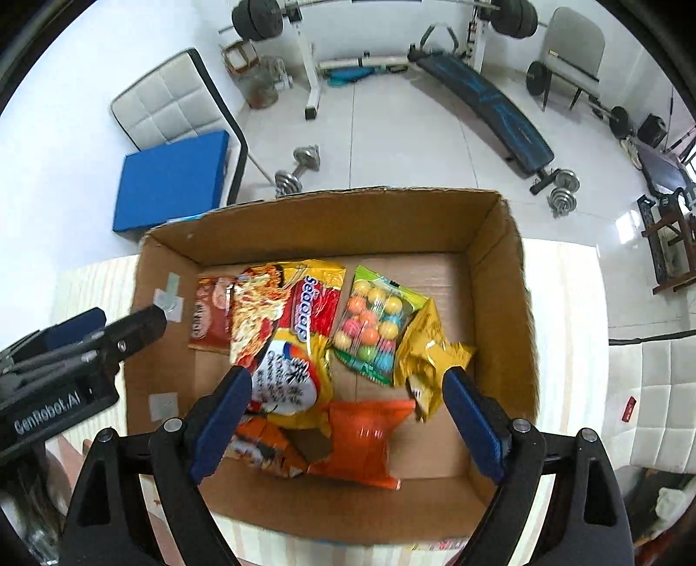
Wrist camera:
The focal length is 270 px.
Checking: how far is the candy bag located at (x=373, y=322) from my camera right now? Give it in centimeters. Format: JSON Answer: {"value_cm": 24.5}
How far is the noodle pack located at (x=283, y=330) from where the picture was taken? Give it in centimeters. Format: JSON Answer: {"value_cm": 24.7}
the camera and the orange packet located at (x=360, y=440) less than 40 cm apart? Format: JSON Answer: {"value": true}
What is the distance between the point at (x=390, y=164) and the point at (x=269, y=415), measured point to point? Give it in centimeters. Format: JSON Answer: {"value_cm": 115.4}
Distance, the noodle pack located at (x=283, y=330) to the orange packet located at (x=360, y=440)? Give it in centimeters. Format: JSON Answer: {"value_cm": 12.3}
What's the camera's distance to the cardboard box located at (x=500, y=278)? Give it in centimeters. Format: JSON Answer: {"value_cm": 19.1}
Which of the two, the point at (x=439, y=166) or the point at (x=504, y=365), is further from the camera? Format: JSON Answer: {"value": "point at (x=439, y=166)"}
